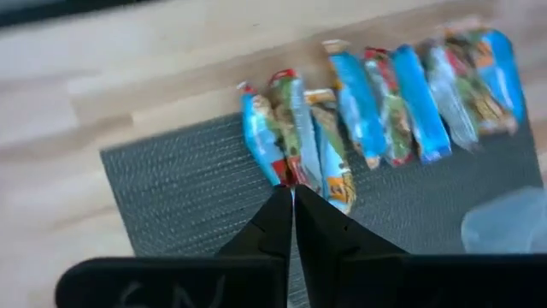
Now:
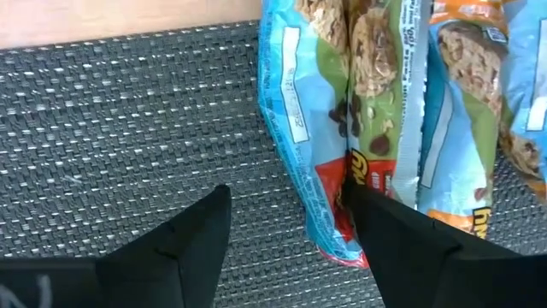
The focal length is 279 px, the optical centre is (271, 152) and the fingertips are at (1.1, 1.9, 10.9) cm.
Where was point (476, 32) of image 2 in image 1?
[321, 105]
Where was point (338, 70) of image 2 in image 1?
[275, 126]
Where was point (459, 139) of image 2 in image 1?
[328, 145]
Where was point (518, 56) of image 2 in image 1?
[346, 110]
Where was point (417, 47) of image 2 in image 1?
[303, 114]
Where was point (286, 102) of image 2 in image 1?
[257, 141]
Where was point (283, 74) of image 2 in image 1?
[253, 131]
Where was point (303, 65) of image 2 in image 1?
[260, 126]
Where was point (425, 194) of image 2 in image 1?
[323, 171]
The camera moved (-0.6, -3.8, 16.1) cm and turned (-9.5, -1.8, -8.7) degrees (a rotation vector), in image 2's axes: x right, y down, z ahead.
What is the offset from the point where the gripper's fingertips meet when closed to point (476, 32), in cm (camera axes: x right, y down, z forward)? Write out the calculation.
Match in image 1: (321, 105)
Lens distortion: small
Without the rotation = (321, 105) rotated by (9.5, 1.8, 8.7) degrees = (343, 65)
Shift in x = 343 - 476 = -133 px
Pixels from centre = 343 - 271 = 72 px
Depth = (focal length * move right - pixels from centre * move ahead) / shift = (279 * (-0.6) - 72 * 16.1) / (-133) = (-167.4 - 1159.2) / (-133) = -1326.6 / (-133) = 10.0 cm
Right of the camera = (x - centre x) * depth / focal length = (476 - 271) * 10.0 / 279 = 7.3 cm
Down from the camera = (y - centre y) * depth / focal length = (32 - 152) * 10.0 / 279 = -4.3 cm
From the fingertips = (right, down, depth) - fingertips = (7.3, -4.3, 10.0) - (1.1, 1.9, 10.9) = (6.2, -6.2, -0.9) cm
If I closed now, would that point be between the fingertips? no
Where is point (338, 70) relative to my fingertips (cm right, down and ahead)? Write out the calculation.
Match in image 1: (275, 126)
Lens distortion: small
Without the rotation = (275, 126) rotated by (9.5, 1.8, 8.7) degrees = (292, 80)
Shift in x = 292 - 338 = -46 px
Pixels from centre = 292 - 271 = 21 px
Depth = (focal length * move right - pixels from centre * move ahead) / shift = (279 * (-0.6) - 21 * 16.1) / (-46) = (-167.4 - 338.1) / (-46) = -505.5 / (-46) = 11.0 cm
Right of the camera = (x - centre x) * depth / focal length = (338 - 271) * 11.0 / 279 = 2.6 cm
Down from the camera = (y - centre y) * depth / focal length = (70 - 152) * 11.0 / 279 = -3.2 cm
From the fingertips = (right, down, depth) - fingertips = (2.6, -3.2, 11.0) - (1.1, 1.9, 10.9) = (1.5, -5.1, 0.1) cm
If I closed now, would that point be between the fingertips? no
